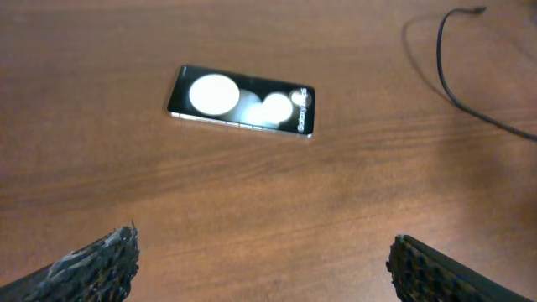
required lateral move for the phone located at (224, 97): Left
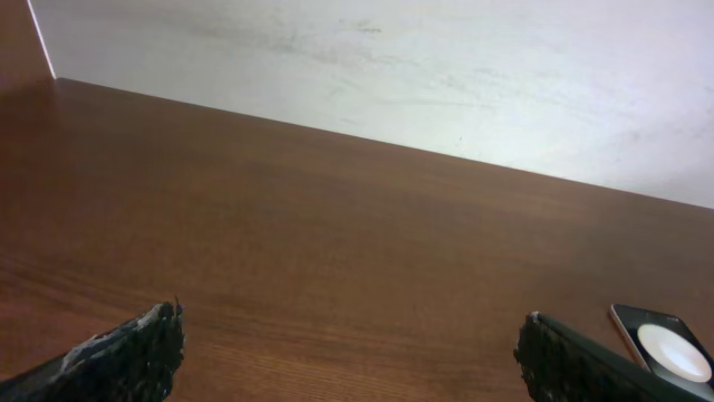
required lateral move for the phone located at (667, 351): Right
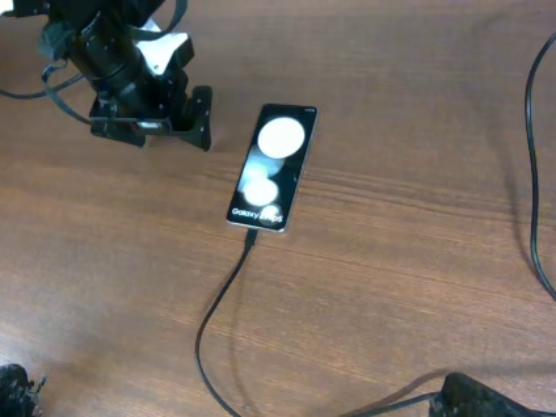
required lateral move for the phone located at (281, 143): Right
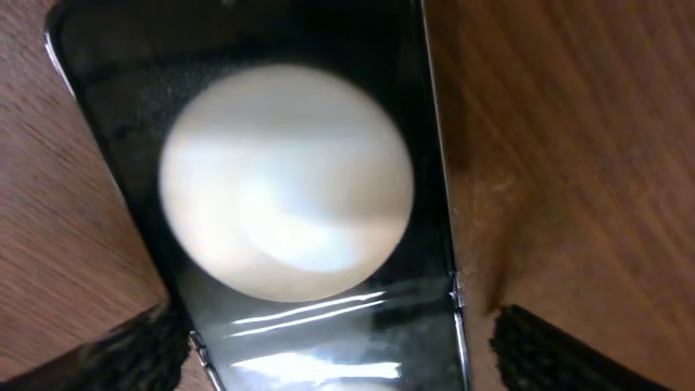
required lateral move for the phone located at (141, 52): Left
